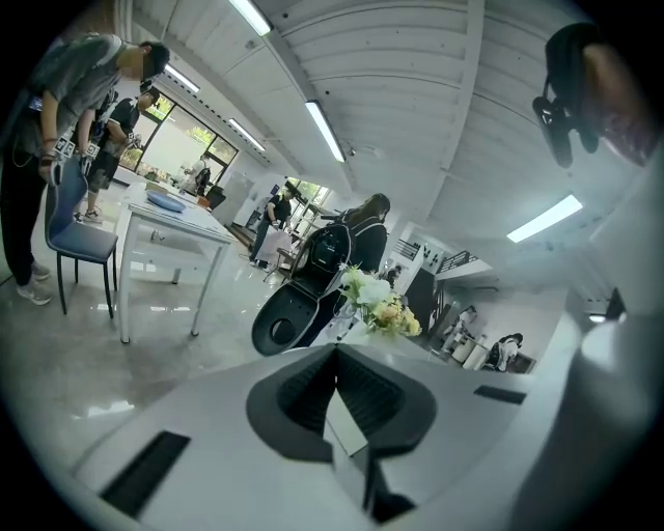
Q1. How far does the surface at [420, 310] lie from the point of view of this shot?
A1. 4.924 m.

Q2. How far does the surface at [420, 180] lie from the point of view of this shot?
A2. 2.334 m.

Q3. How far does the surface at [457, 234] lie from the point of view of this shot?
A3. 2.802 m.

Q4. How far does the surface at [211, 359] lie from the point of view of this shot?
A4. 0.808 m.

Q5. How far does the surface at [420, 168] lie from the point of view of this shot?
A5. 2.067 m.

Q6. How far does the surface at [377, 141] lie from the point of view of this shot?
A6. 2.031 m.

